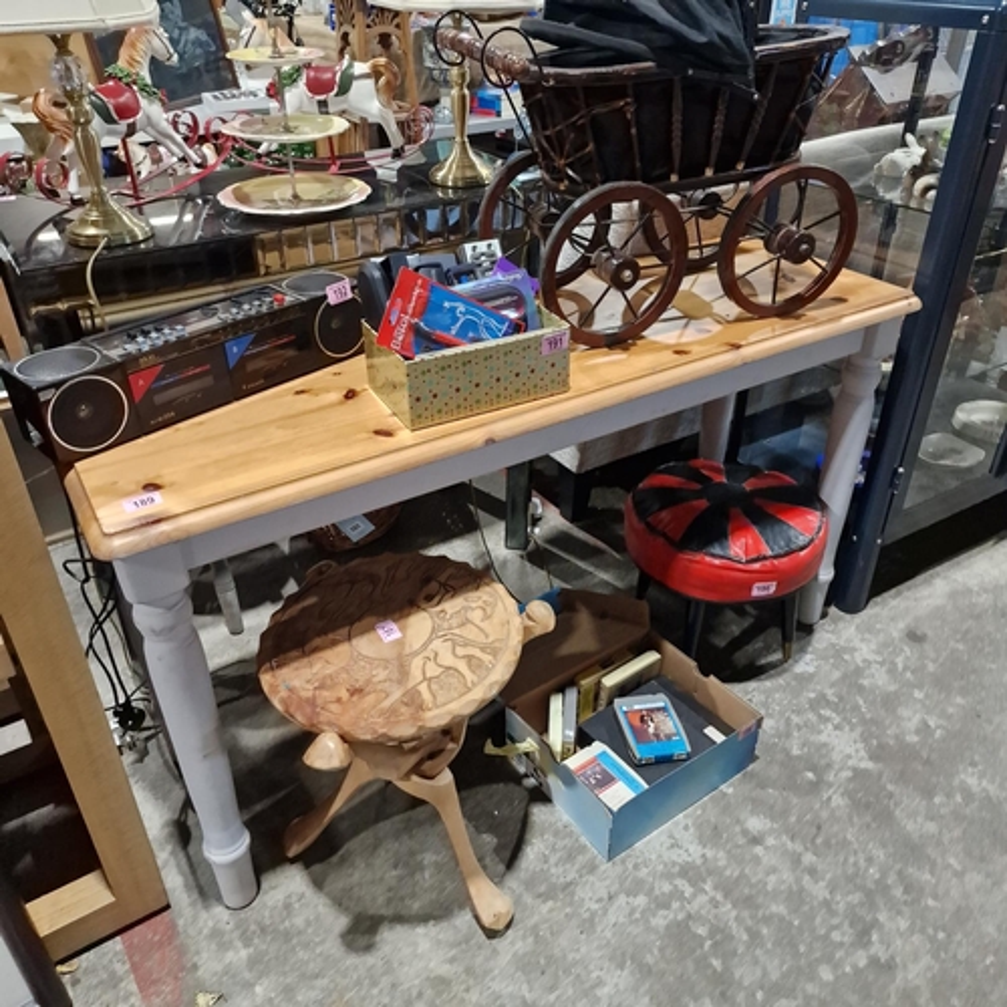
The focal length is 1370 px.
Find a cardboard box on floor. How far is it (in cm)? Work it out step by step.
Pixel: (577, 655)
Edges: (552, 631), (687, 806)
Apparent span = sqrt((687 - 552)**2 + (806 - 631)**2) = 221 px
True span ~ 38.4 cm
Distance = focal length * true span / apparent span = 1370 * 38.4 / 221 = 238.0 cm
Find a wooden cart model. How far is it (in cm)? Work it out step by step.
Pixel: (663, 180)
Edges: (506, 164), (852, 204)
Apparent span = sqrt((852 - 506)**2 + (204 - 164)**2) = 348 px
True span ~ 53.7 cm
Distance = focal length * true span / apparent span = 1370 * 53.7 / 348 = 211.4 cm
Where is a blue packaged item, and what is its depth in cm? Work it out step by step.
Pixel: (436, 317)
Edges: (385, 313), (516, 325)
Apparent span = sqrt((516 - 385)**2 + (325 - 313)**2) = 132 px
True span ~ 18.6 cm
Distance = focal length * true span / apparent span = 1370 * 18.6 / 132 = 193.0 cm
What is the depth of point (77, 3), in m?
1.812
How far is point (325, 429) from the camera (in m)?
1.941
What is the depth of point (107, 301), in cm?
211.7
